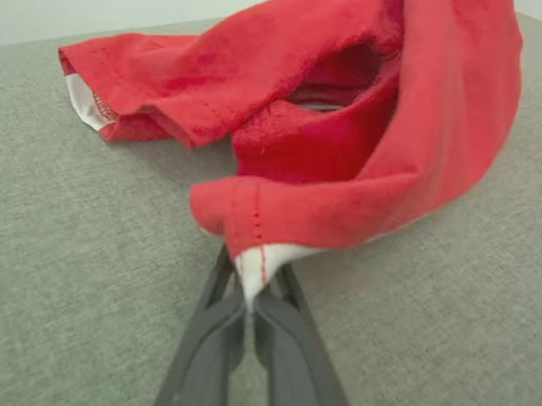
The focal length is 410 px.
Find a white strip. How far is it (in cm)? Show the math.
Location: (84, 101)
Edge pixels: (68, 74), (99, 129)
Size in pixels = √((99 − 68)² + (129 − 74)²) = 63 px
True size ≈ 2.9 cm
Depth = focal length × true size / size in pixels = 410 × 2.9 / 63 = 18.9 cm
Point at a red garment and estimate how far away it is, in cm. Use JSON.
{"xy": [388, 42], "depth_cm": 16.4}
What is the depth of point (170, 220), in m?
0.155
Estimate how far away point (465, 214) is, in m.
0.177
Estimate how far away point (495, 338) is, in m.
0.135
